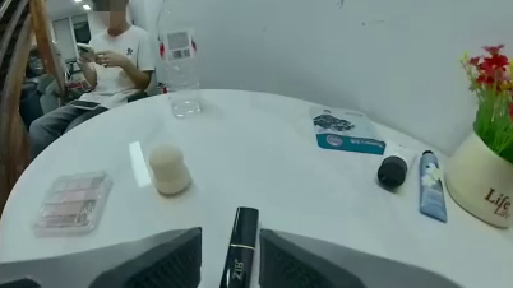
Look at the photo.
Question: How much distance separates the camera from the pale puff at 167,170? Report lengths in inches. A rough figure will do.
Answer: 7 inches.

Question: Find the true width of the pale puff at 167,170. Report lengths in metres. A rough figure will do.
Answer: About 0.04 metres, judging by the image.

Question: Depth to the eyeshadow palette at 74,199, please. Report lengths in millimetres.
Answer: 181 millimetres, roughly.

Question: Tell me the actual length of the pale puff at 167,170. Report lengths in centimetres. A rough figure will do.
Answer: I'd say 6 centimetres.

